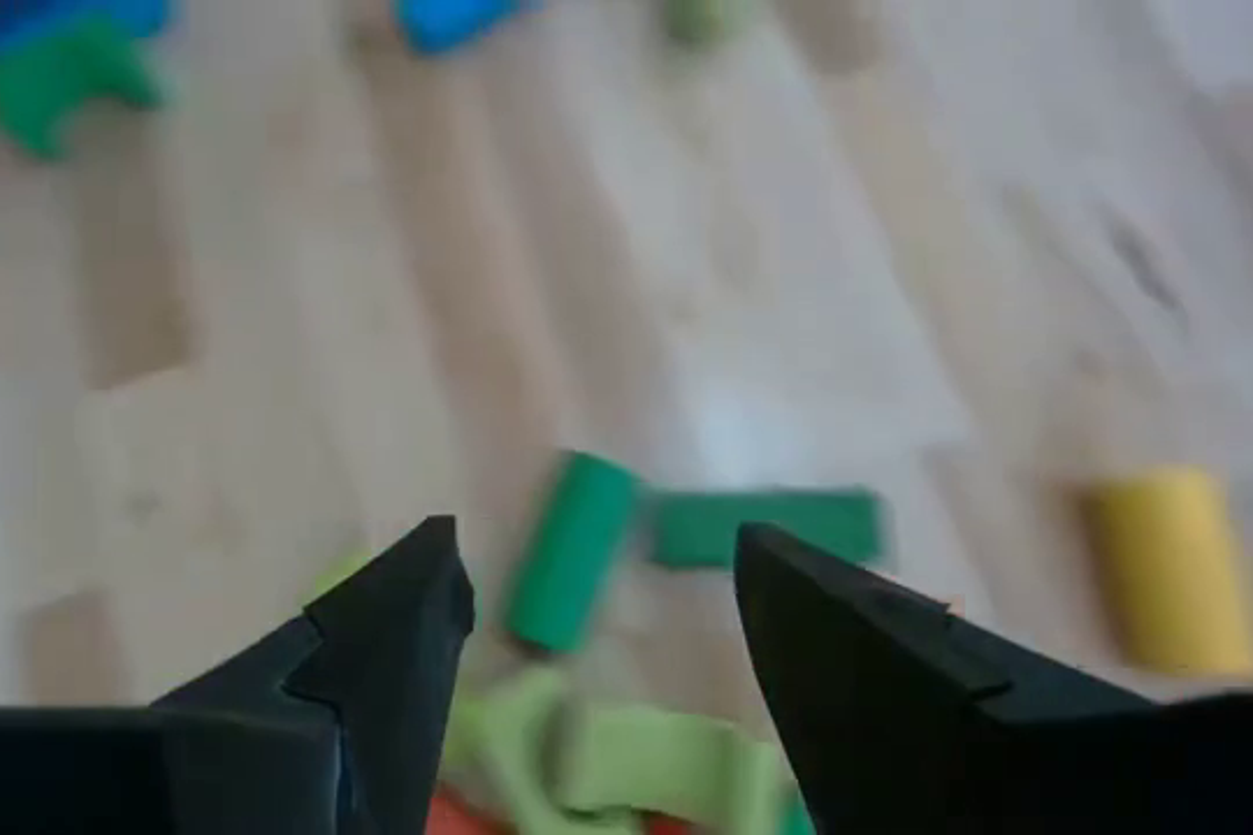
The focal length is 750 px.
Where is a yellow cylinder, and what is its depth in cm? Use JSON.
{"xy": [1161, 523], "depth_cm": 22.6}
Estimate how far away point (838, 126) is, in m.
0.29
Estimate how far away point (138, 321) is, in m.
0.30
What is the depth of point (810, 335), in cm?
27.5
